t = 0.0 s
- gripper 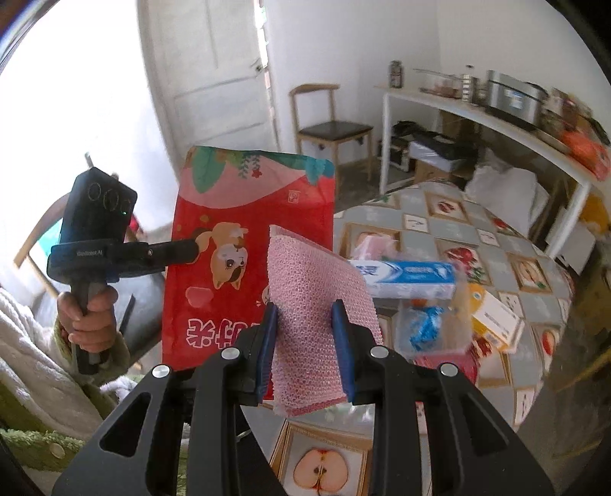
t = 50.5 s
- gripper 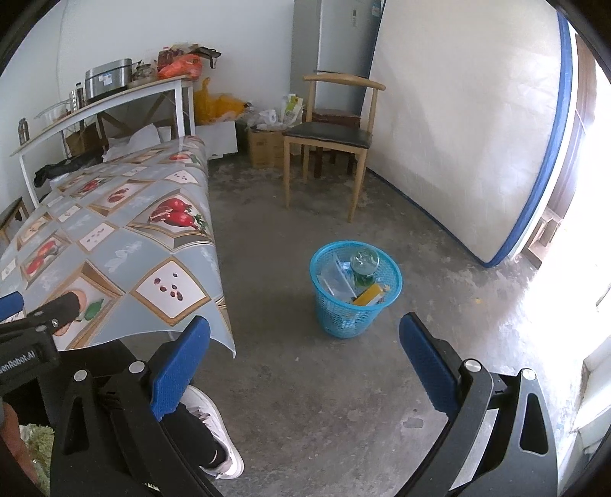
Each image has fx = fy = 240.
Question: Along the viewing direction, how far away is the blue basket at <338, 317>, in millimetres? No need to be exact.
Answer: About 584 millimetres

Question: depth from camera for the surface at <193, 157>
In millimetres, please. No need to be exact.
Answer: About 523 millimetres

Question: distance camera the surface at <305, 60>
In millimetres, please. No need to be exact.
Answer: About 1503 millimetres

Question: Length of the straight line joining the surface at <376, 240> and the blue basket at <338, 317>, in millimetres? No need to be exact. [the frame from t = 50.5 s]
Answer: About 567 millimetres

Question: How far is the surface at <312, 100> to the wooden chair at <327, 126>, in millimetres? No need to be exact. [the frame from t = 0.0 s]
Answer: About 243 millimetres

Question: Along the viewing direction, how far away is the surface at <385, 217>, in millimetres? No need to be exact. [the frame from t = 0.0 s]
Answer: About 541 millimetres

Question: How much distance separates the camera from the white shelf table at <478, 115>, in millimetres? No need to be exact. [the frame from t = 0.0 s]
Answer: About 619 millimetres

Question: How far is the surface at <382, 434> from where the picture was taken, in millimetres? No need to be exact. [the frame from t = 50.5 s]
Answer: About 447 millimetres

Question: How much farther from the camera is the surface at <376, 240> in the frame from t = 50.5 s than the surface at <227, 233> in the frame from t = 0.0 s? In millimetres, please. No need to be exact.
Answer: 872 millimetres

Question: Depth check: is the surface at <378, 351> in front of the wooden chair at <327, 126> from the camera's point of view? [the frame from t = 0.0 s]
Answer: Yep

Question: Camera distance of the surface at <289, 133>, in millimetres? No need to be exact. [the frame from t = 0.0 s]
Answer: About 1570 millimetres

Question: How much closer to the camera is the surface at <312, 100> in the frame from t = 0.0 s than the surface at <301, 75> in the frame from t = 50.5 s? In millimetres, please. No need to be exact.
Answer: 240 millimetres

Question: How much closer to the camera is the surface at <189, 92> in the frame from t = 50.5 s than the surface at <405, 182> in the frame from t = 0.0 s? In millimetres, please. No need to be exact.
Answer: 346 millimetres

